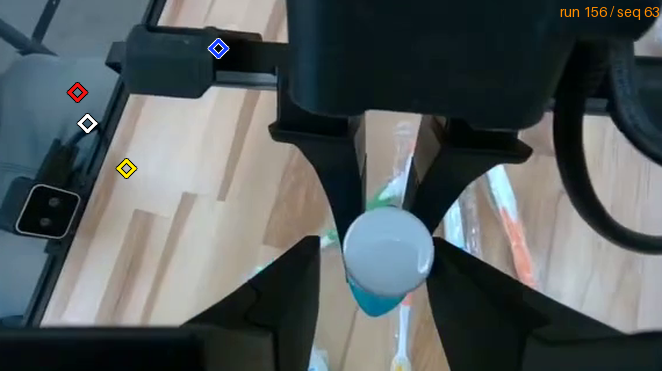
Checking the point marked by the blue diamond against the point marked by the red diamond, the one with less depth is the point marked by the blue diamond.
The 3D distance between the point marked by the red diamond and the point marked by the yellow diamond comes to 335 mm.
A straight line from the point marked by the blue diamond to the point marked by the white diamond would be 338 mm long.
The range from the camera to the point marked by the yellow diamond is 358 mm.
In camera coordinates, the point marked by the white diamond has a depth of 386 mm.
